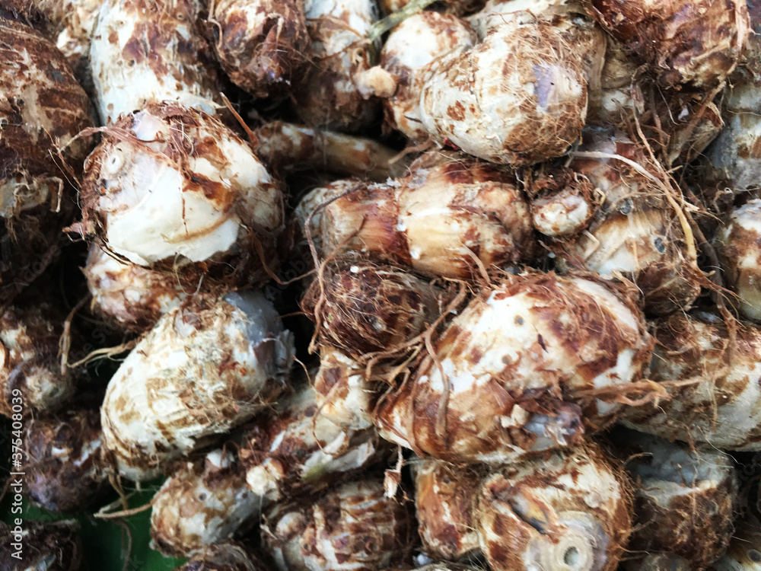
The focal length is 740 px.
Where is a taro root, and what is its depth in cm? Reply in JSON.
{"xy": [520, 370], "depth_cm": 22.9}
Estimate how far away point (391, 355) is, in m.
0.26
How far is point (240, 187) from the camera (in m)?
0.28
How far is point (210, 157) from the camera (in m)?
0.27
